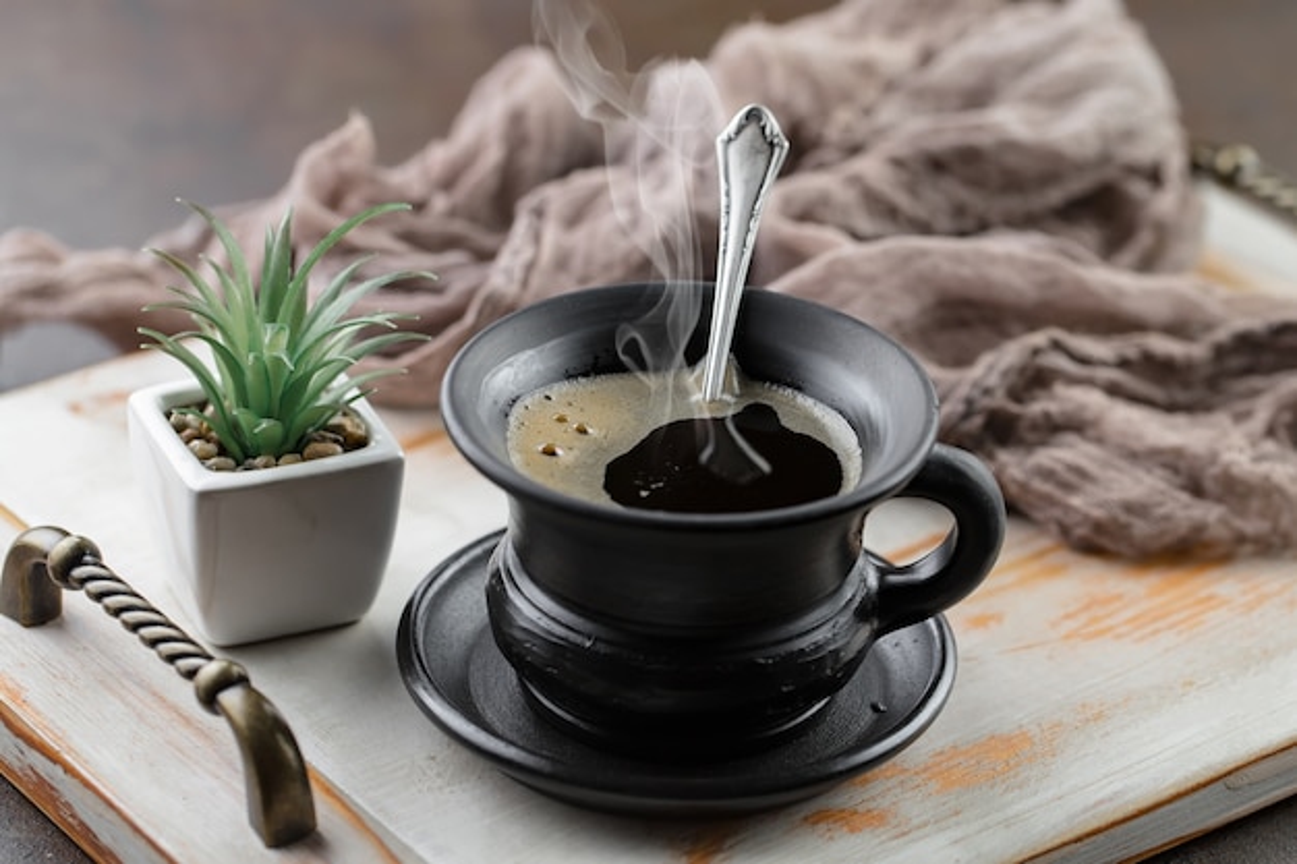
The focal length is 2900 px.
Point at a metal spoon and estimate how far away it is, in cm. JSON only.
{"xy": [738, 224], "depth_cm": 68.0}
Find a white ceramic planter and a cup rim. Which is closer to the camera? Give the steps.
White ceramic planter: at (268, 527), depth: about 69.1 cm
Cup rim: at (678, 519), depth: about 60.7 cm
Compare the depths: 60.7 < 69.1
Answer: cup rim
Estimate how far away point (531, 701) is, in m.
0.669
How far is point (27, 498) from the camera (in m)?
0.768
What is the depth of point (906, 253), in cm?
84.5
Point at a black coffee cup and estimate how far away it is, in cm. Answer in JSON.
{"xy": [711, 574], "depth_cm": 62.8}
